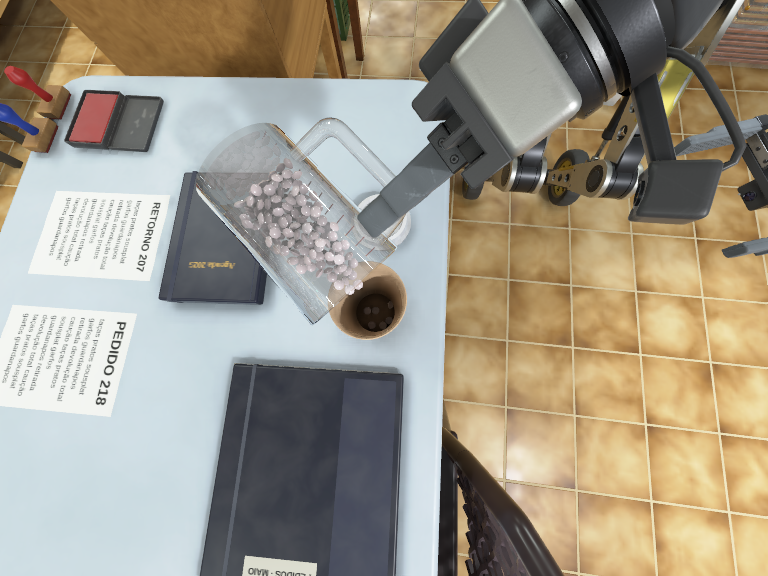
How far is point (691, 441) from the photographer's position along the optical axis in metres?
1.01

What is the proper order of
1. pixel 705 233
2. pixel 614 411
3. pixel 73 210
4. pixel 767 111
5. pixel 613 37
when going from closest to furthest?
1. pixel 613 37
2. pixel 73 210
3. pixel 614 411
4. pixel 705 233
5. pixel 767 111

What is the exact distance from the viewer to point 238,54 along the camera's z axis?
629 mm

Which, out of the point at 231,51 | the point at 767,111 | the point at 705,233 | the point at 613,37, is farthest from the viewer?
the point at 767,111

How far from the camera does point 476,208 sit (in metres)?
1.24

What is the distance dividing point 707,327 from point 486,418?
91.2 cm

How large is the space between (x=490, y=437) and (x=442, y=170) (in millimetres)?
1132

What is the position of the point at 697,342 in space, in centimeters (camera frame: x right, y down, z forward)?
(117.9, 20.5, 107.8)

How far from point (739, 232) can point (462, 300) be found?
3.777ft

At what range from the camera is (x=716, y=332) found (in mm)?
1082

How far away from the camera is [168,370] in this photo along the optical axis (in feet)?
1.38

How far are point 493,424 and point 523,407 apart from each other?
12.9 cm

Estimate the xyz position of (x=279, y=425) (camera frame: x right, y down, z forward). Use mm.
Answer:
(-139, 183, 381)

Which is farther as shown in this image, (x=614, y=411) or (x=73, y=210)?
(x=614, y=411)

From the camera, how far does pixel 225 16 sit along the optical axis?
556 millimetres

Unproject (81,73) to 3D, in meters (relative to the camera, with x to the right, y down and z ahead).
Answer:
(-1.607, -1.139, 1.523)

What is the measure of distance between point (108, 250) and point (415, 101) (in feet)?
1.88

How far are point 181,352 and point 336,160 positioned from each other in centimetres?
38.3

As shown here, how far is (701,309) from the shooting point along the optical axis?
1.10 metres

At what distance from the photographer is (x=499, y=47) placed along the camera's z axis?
0.337ft

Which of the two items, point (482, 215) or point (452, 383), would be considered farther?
point (482, 215)

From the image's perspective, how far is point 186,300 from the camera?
16.43 inches

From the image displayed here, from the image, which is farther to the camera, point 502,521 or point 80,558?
point 80,558
